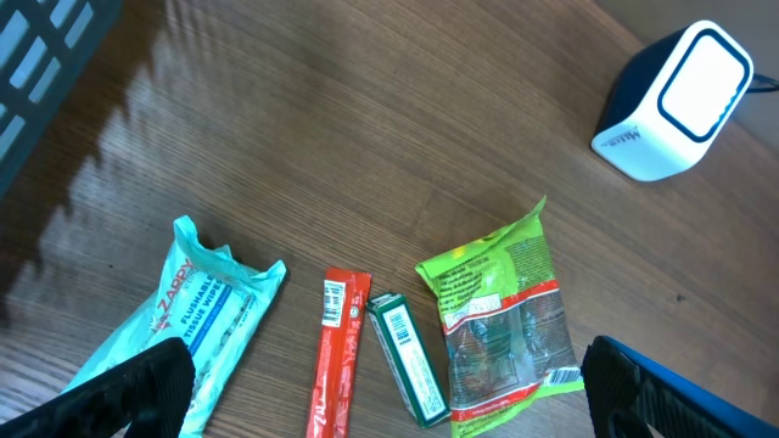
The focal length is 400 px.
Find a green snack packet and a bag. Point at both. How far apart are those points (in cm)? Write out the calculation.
Green snack packet: pixel (491, 280), depth ~ 30.3 cm
Bag: pixel (207, 305), depth ~ 24.1 cm
Offset in the image plane ~ 19.0 cm
Depth offset = 30.3 - 24.1 = 6.2 cm
Straight-line distance = sqrt(offset in the image plane**2 + depth offset**2) = sqrt(19.0**2 + 6.2**2) = 20.0 cm
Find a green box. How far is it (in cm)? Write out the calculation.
Pixel: (393, 324)
Opposite edges: (389, 367), (426, 352)
Span in the image = sqrt((426 - 389)**2 + (367 - 352)**2) = 40 px
Real span ~ 2.8 cm
Depth = focal length * real span / span in the image = 400 * 2.8 / 40 = 28.0 cm
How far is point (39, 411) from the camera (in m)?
0.062
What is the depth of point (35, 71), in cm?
19.6
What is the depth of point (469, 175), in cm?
35.1
